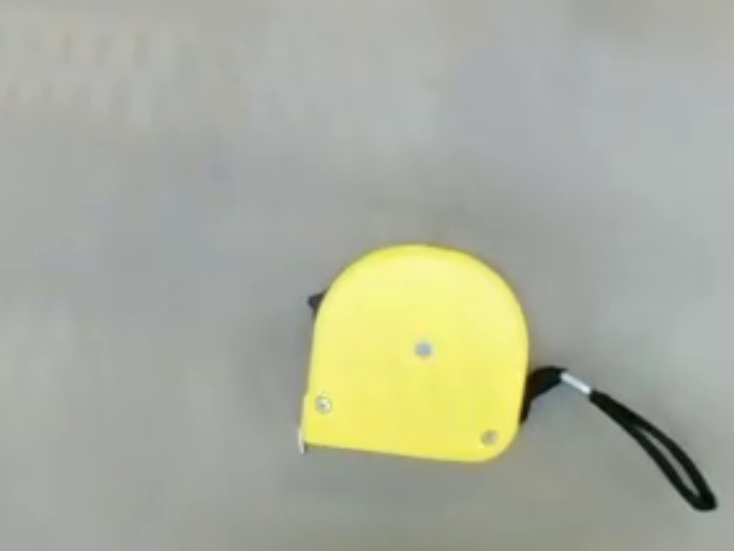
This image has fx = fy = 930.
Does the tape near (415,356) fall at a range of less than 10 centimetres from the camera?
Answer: No
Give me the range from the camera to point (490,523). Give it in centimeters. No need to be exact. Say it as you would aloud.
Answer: Twenty-seven centimetres
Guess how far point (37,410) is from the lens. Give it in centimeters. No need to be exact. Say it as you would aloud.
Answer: Twenty-eight centimetres
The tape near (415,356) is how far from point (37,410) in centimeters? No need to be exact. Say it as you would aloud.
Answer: Twelve centimetres
